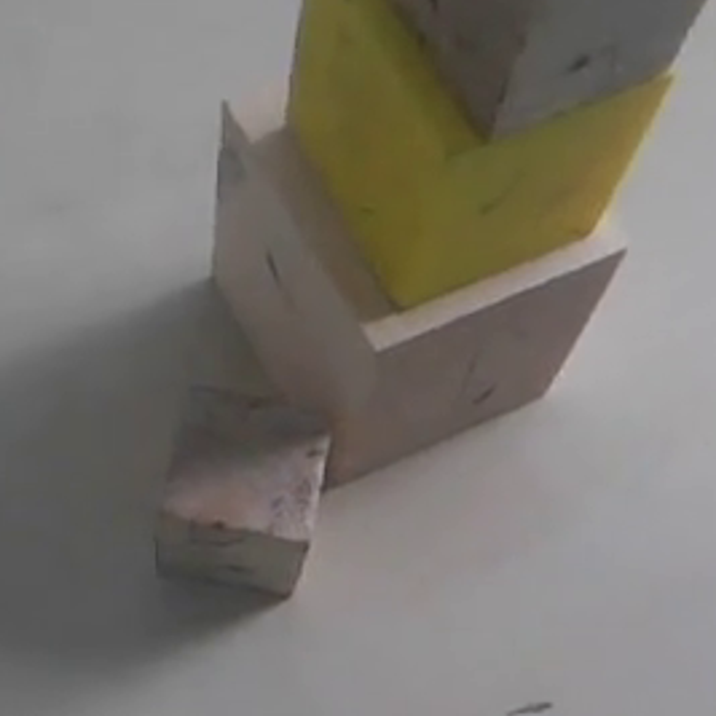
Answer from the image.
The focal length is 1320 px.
(1) hey, in this photo is the small cube at [248, 470] on the left or right side of the yellow cube at [449, 207]?
Solution: left
(2) In image coordinates, must the yellow cube at [449, 207] move up or down to reach the small cube at [248, 470]?
Solution: down
(3) width of the small cube at [248, 470] less than 70 millimetres? Return a boolean.
Solution: True
